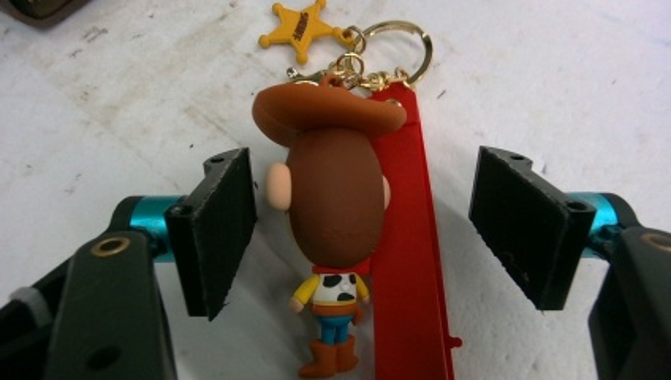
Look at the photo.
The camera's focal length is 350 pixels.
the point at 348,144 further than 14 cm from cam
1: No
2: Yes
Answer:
1
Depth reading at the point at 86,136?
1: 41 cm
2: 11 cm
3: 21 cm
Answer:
2
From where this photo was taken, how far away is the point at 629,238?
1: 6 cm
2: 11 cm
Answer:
1
